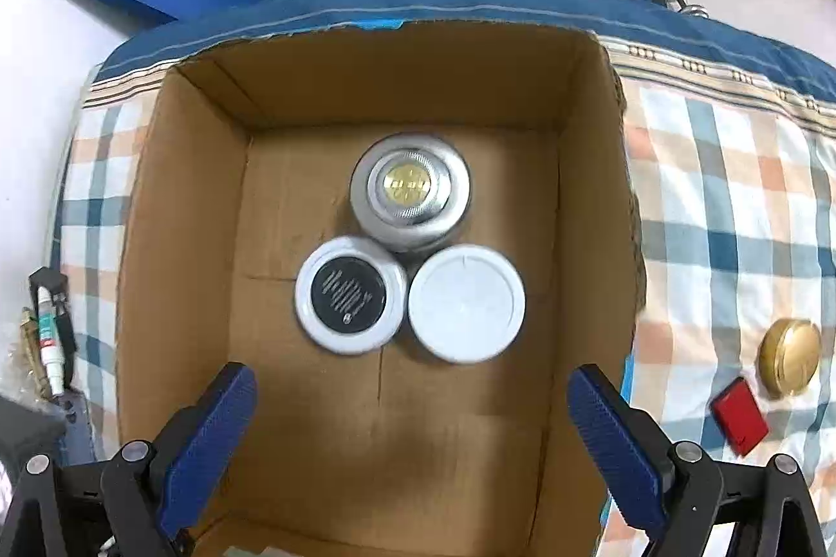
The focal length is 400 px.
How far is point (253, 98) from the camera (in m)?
0.244
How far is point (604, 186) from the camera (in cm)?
16.8
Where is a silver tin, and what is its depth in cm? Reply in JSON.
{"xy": [411, 182], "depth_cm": 21.2}
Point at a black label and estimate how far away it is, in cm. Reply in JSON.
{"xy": [347, 293], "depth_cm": 24.2}
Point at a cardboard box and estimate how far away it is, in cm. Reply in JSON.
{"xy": [393, 467], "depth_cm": 24.7}
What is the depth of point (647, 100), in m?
0.250
